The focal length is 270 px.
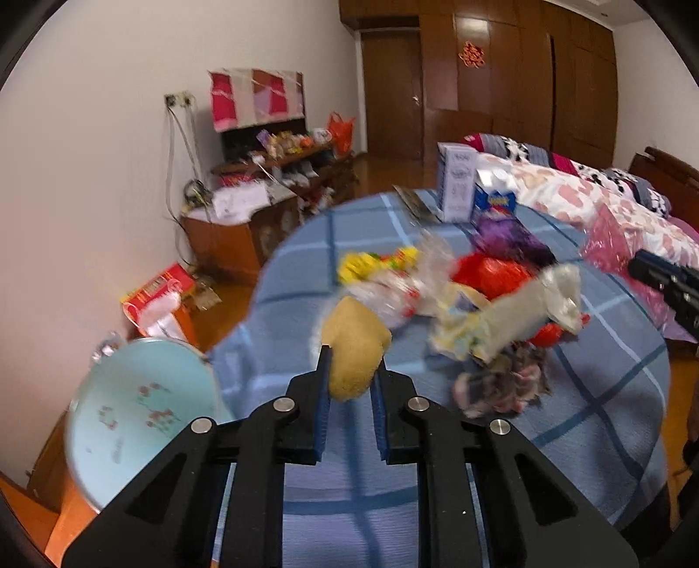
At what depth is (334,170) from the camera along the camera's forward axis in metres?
1.89

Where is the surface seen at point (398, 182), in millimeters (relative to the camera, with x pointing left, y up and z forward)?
(-513, 1120, 2694)

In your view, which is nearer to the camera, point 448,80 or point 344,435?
point 344,435

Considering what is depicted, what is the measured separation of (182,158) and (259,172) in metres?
0.46

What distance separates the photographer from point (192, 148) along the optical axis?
1146 mm

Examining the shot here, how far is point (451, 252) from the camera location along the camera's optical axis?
0.25 meters

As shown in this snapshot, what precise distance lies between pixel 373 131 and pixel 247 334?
418.2 cm

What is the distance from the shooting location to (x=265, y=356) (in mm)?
222

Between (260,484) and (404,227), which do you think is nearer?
(260,484)

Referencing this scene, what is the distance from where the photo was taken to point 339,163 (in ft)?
6.33

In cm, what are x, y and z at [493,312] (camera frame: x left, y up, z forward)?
(-9.4, -1.7, 16.1)

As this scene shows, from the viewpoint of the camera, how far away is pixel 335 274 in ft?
1.05

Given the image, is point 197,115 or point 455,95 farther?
point 455,95

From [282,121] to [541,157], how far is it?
1.76 m

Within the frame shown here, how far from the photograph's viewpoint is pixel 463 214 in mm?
426

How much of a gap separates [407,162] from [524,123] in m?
1.79

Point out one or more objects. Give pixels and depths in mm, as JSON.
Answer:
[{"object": "white carton", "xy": [457, 188], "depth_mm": 397}, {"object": "counter", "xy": [351, 480], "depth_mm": 138}, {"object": "blue box", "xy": [496, 203], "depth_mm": 385}, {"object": "pale blue bin", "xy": [140, 420], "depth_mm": 261}]

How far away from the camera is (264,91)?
1.29 m
